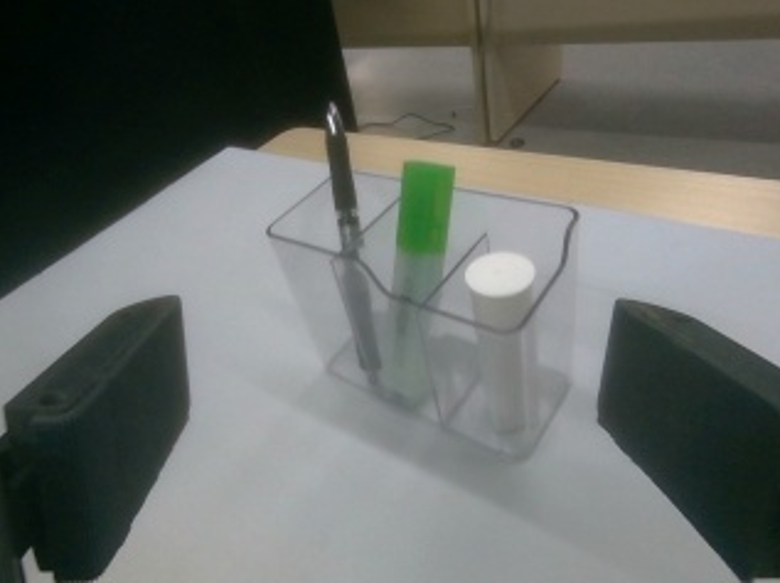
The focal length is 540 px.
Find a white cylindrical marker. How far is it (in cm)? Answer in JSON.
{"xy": [503, 271], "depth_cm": 21.0}
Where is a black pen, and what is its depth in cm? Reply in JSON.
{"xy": [343, 183], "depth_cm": 27.4}
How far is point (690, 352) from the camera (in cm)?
7.5
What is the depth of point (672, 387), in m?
0.08
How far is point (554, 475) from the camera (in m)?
0.24
